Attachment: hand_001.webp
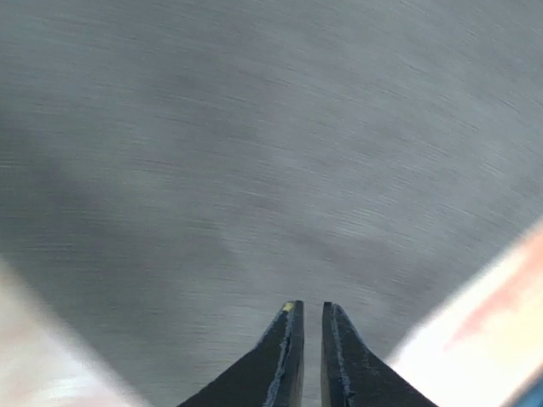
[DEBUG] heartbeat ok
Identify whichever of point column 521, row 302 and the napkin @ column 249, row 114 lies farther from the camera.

point column 521, row 302

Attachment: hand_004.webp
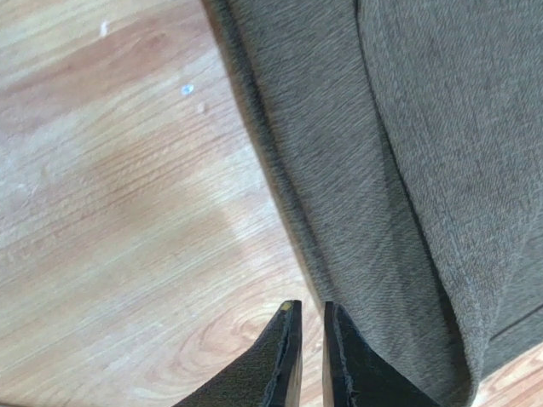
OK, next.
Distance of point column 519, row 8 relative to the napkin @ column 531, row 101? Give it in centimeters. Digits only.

3.4

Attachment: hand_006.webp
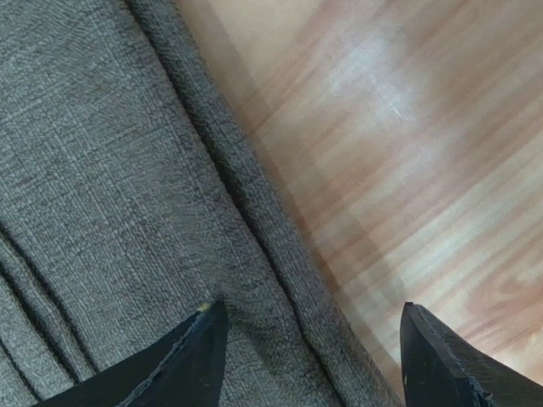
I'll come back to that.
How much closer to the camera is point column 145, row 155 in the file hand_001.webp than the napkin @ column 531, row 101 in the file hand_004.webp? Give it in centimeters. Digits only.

3.7

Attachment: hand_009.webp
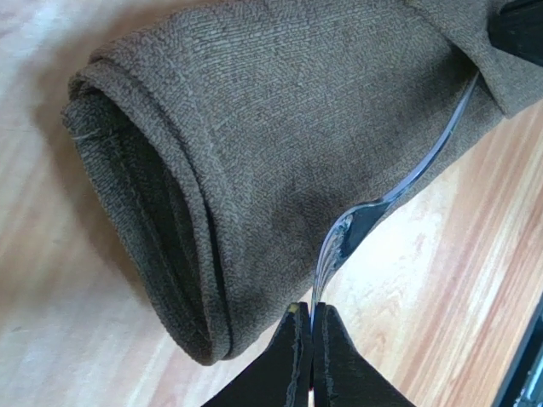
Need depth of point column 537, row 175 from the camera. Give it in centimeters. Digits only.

31.6

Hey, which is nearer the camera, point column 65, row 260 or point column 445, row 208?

point column 65, row 260

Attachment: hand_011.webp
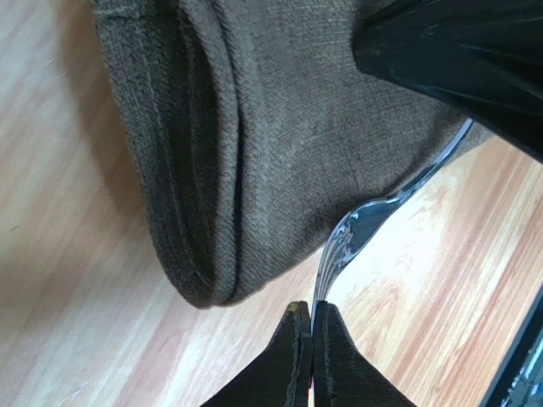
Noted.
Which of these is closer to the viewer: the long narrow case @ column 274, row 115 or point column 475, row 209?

long narrow case @ column 274, row 115

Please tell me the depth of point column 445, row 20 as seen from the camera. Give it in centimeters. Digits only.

13.5

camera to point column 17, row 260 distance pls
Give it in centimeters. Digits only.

12.8

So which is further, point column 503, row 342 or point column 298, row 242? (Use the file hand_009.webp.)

point column 503, row 342

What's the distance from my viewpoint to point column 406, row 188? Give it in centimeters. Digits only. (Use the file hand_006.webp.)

14.5

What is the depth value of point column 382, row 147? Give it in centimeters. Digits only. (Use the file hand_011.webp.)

17.3

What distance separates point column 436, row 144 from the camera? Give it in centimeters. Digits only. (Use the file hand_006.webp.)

14.1

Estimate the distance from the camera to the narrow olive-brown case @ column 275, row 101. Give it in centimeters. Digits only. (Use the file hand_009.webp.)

15.4

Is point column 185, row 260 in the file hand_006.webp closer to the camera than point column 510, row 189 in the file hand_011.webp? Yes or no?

yes

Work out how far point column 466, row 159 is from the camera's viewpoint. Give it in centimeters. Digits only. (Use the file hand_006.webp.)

14.2

